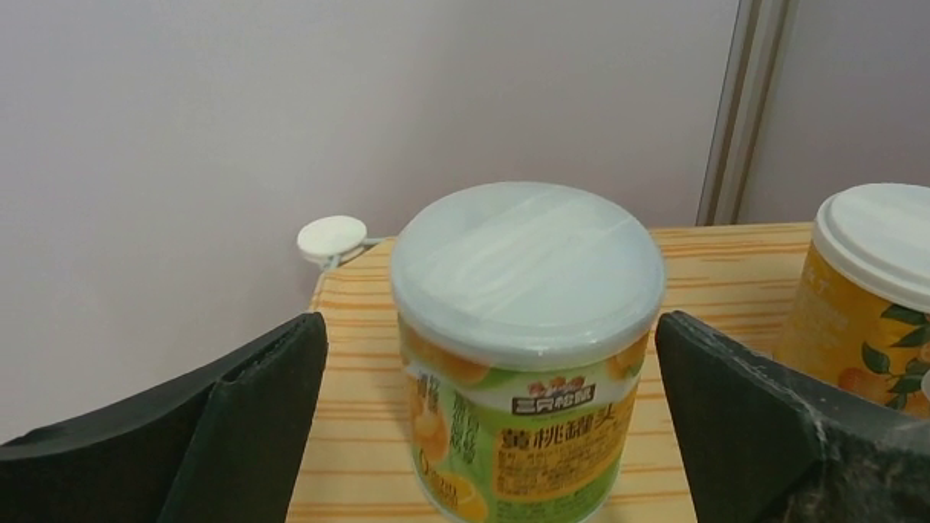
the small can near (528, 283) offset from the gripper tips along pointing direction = 1.0 centimeters
